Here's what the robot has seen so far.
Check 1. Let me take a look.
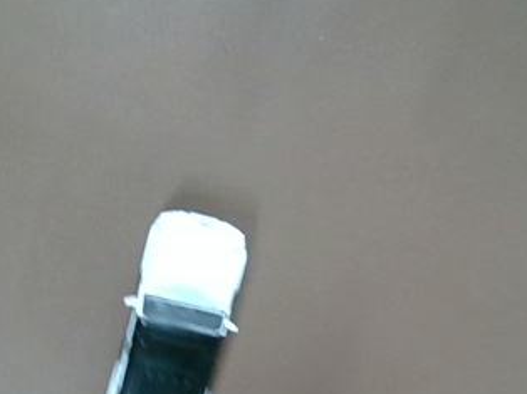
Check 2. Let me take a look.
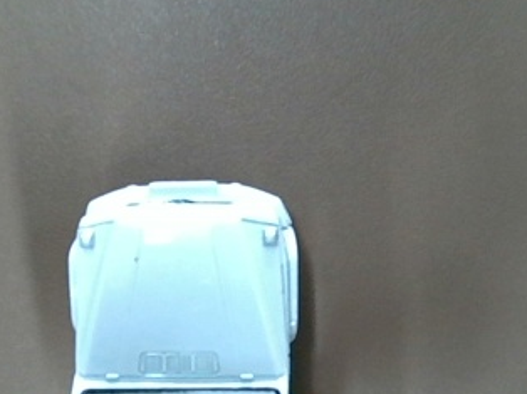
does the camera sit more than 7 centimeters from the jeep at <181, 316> Yep
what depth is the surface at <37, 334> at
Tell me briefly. Approximately 16.6 centimeters.
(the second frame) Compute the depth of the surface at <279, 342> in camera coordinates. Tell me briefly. About 14.2 centimeters from the camera.
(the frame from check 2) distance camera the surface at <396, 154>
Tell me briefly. Roughly 16.2 centimeters from the viewpoint.
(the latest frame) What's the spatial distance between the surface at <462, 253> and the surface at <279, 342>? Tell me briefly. Around 5.3 centimeters.
